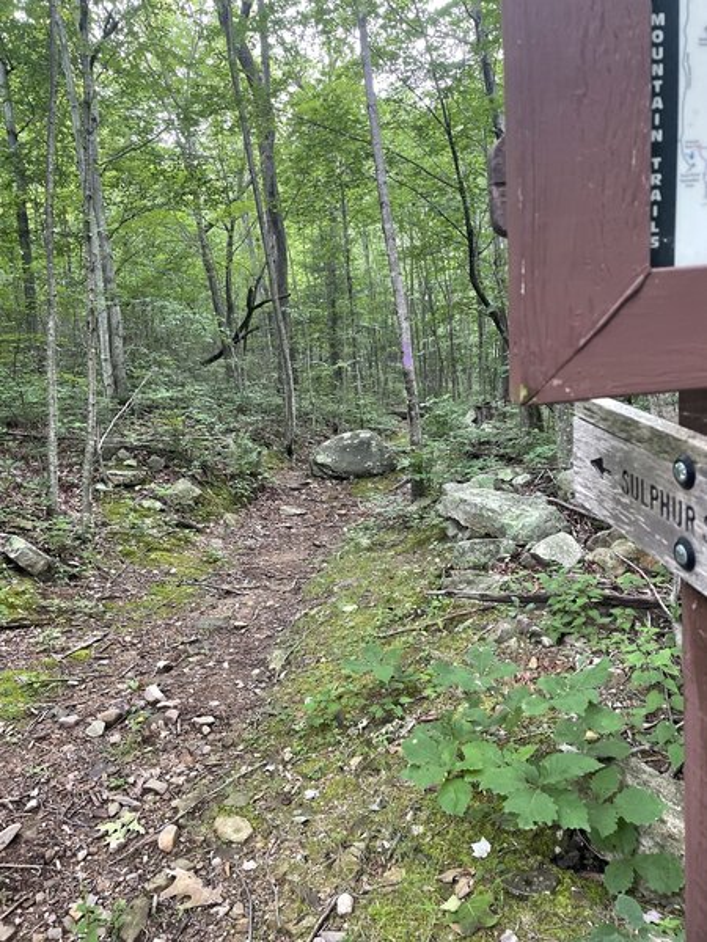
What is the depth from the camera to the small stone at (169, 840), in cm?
277.7
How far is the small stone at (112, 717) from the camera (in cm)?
375.4
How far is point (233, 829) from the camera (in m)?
2.795
